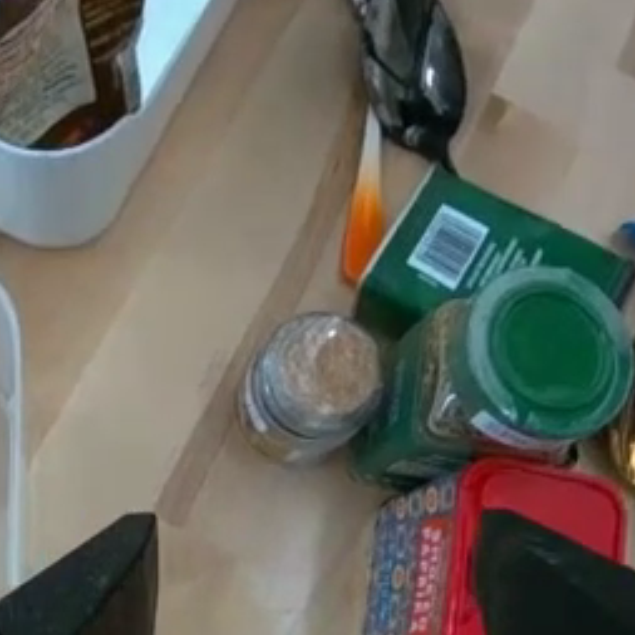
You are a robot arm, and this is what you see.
The green-lidded jar at x=538, y=347 has a width of 4.7 centimetres.
By my estimate, the red-lidded tin is 21.6 centimetres from the camera.
